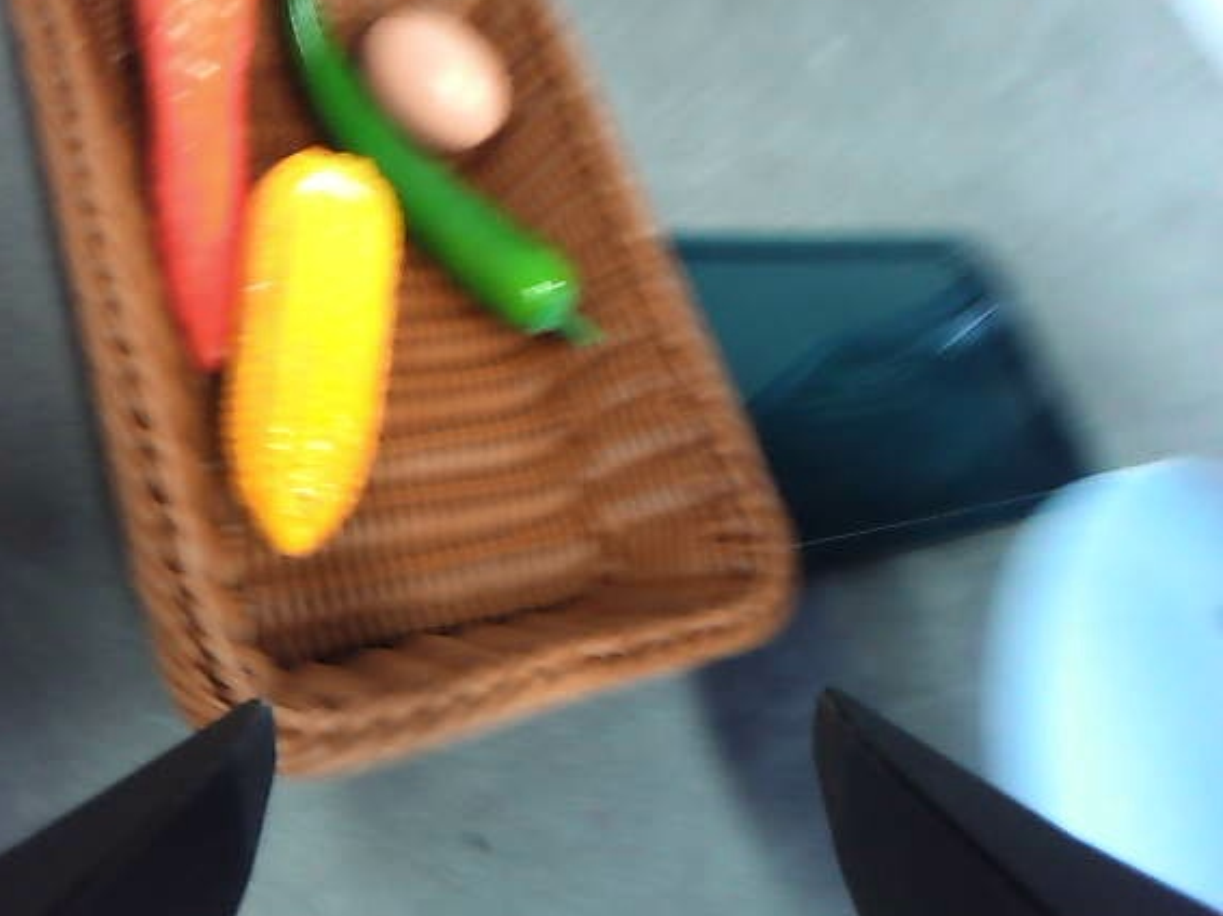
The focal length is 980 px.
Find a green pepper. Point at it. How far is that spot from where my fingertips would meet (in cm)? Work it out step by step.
Where the fingertips would meet: pixel (555, 720), depth ~ 12.3 cm
Green pepper: pixel (435, 193), depth ~ 36.4 cm
Ahead = object depth - fingertip depth = 36.4 - 12.3 = 24.1 cm
Right of the fingertips ~ -4.3 cm
Down from the fingertips ~ -13.8 cm
Straight-line distance = sqrt(ahead**2 + right**2 + down**2) = sqrt(24.1**2 + (-4.3)**2 + (-13.8)**2) = 28.1 cm
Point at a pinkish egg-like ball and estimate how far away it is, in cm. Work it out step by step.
Pixel: (435, 76)
Opposite edges: (381, 18), (495, 132)
Apparent size = sqrt((495 - 381)**2 + (132 - 18)**2) = 161 px
True size ~ 6.0 cm
Depth = focal length * true size / apparent size = 980 * 6.0 / 161 = 36.5 cm
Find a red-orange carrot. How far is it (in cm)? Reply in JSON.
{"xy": [197, 119], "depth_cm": 31.3}
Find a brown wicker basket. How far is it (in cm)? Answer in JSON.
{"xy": [554, 614], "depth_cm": 33.3}
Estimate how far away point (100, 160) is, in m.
0.283
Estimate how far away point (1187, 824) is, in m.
0.316
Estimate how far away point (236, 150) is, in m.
0.322
